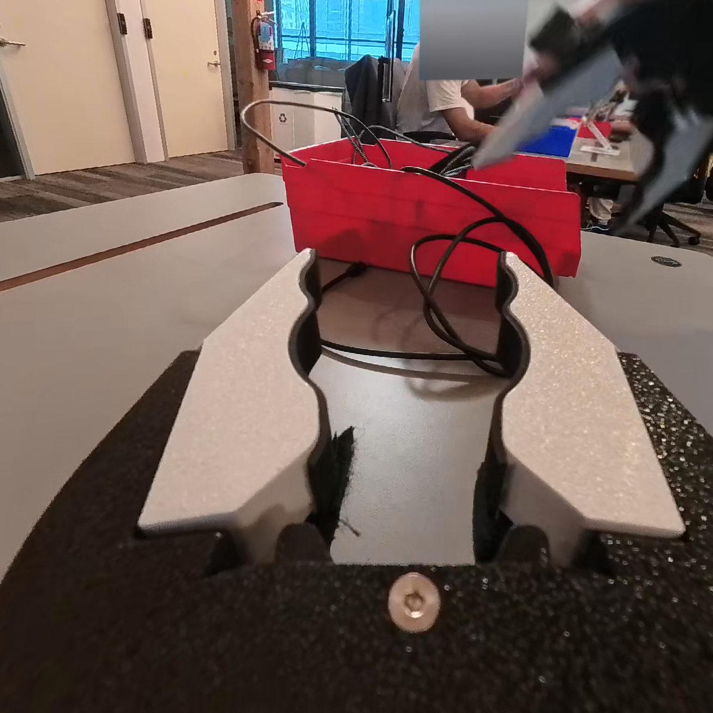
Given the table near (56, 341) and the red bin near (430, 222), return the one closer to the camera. The table
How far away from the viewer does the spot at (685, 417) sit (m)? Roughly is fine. 0.07 m
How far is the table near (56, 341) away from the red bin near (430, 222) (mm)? 298 mm
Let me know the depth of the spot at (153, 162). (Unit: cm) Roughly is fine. 422 cm
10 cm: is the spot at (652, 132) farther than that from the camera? Yes
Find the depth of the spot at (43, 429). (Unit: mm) 254 mm
